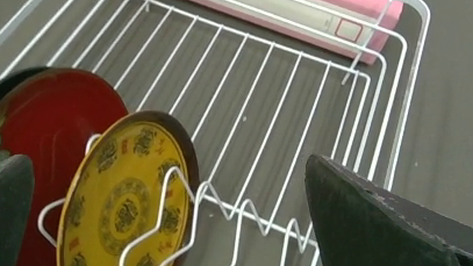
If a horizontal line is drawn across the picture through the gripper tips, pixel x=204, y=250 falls below it.
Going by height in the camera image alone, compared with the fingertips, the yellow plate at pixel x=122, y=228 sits lower.
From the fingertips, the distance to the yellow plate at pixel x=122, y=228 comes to 19 cm.
